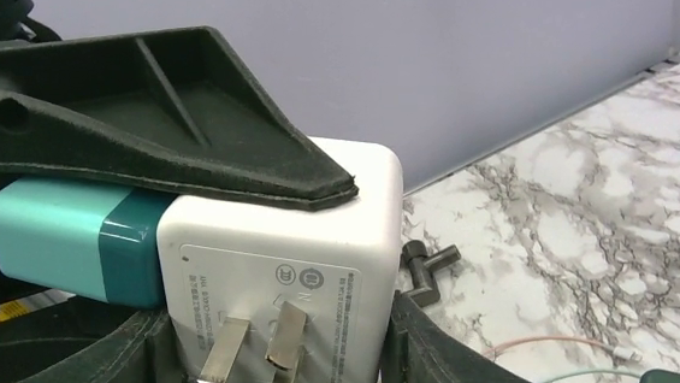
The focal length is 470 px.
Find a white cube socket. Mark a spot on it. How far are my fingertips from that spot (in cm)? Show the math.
Where the fingertips would meet: at (285, 304), depth ≈ 14.9 cm
White cube socket: at (236, 260), depth ≈ 10.6 cm
Forward = object depth − fingertip depth = 10.6 − 14.9 = -4.3 cm
Right of the fingertips ≈ -0.9 cm
Down from the fingertips ≈ -1.5 cm
Straight-line distance = √(forward² + right² + down²) = √((-4.3)² + (-0.9)² + (-1.5)²) = 4.6 cm
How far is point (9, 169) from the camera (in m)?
0.12
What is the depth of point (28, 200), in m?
0.12
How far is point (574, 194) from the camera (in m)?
0.57
